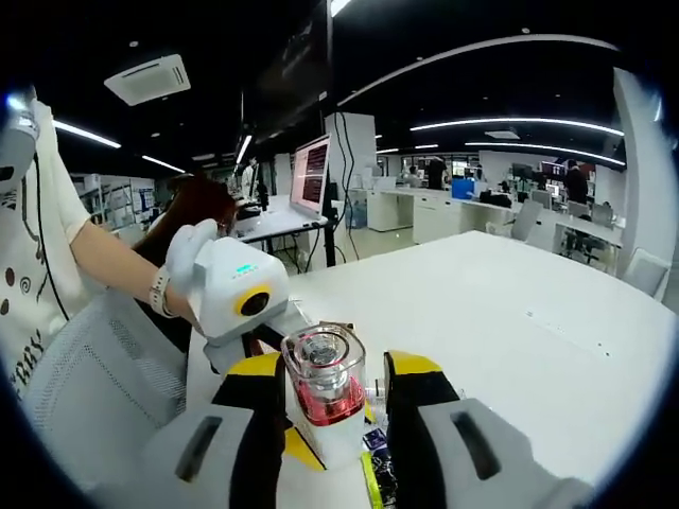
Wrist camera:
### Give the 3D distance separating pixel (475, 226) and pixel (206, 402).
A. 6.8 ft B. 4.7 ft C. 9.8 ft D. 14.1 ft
C.

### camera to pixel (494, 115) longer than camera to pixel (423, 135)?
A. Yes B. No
B.

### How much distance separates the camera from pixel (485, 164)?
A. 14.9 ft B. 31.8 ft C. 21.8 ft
A.

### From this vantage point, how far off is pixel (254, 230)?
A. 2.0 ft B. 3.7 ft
A.

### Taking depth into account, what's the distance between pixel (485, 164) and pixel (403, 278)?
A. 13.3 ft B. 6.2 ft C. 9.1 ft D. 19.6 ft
D.

